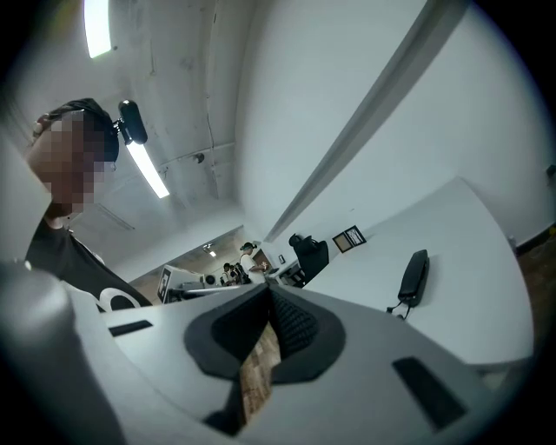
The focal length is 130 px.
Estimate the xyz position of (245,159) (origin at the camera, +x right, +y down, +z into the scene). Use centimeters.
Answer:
(-48.9, -96.8, 189.8)

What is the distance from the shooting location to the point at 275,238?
2669 mm

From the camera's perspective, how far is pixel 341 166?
96.8 centimetres

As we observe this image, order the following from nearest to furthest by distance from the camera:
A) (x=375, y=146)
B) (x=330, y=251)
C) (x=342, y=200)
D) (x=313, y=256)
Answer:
(x=375, y=146) → (x=342, y=200) → (x=313, y=256) → (x=330, y=251)

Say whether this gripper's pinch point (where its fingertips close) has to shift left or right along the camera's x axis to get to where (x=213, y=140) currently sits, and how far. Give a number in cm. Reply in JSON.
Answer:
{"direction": "left", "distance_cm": 95.7}

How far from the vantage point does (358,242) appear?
0.856m

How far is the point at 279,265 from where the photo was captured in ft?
10.023

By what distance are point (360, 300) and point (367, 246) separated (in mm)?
475

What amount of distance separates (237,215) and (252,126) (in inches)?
81.23

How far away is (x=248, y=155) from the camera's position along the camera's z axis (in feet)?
5.802

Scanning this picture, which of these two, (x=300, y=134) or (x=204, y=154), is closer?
(x=300, y=134)

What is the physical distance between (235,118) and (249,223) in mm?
2123

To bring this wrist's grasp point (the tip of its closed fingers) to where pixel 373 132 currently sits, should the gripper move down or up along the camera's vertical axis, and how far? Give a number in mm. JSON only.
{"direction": "up", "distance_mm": 642}

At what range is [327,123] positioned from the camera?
763mm

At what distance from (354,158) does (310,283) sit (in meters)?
0.964

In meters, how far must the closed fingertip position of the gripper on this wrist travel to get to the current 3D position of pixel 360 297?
0.474

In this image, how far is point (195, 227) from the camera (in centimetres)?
272.0

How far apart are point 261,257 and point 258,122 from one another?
316.4cm

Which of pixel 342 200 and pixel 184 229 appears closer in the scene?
pixel 342 200

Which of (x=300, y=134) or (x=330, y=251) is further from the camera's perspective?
(x=330, y=251)

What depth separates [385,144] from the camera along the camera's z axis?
24.94 inches

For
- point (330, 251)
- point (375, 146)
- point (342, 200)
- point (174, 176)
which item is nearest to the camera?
point (375, 146)

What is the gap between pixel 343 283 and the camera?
561 mm

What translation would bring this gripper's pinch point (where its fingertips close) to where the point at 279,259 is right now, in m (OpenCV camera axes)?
(0.060, 0.807, 2.821)

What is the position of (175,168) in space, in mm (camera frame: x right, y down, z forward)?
(-1637, -870, 1736)

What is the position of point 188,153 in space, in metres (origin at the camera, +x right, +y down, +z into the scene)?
(-1.335, -1.029, 1.624)

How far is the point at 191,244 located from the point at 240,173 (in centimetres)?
187.3
